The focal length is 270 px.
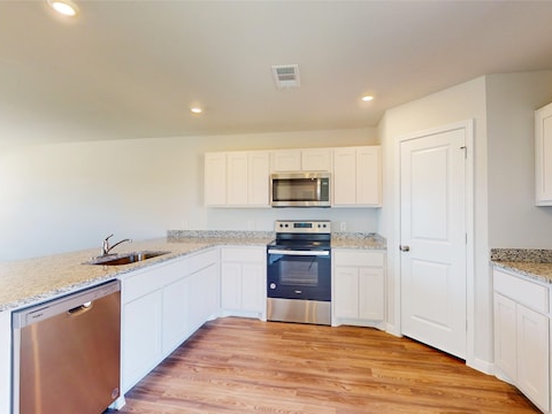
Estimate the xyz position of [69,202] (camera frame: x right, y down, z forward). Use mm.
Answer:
(-3488, -70, 4701)

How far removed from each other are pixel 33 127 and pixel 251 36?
148 inches

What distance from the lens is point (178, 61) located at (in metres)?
2.08

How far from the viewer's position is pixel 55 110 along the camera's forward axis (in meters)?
3.19

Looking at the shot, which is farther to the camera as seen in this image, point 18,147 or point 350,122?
point 18,147

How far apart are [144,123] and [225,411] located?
11.0 feet

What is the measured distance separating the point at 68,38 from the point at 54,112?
1871mm

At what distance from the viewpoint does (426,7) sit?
148cm

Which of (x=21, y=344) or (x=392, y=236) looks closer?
(x=21, y=344)

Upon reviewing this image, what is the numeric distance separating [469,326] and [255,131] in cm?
337

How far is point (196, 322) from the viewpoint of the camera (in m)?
2.92

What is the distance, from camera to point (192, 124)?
145 inches

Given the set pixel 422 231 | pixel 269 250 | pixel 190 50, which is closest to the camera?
pixel 190 50

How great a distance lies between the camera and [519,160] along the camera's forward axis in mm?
2199

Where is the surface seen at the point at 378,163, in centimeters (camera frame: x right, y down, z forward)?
(130, -54, 339)

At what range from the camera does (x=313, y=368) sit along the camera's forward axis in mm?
2336

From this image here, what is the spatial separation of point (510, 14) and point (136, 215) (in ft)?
15.7

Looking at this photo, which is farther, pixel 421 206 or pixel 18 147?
pixel 18 147

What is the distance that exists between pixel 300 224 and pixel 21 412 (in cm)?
304

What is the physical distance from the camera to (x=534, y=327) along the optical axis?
5.84 ft

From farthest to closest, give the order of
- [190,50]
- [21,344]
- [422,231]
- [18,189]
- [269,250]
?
[18,189] → [269,250] → [422,231] → [190,50] → [21,344]

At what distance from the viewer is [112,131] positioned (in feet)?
13.2

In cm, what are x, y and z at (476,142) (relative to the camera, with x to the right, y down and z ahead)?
(173, -56, 230)
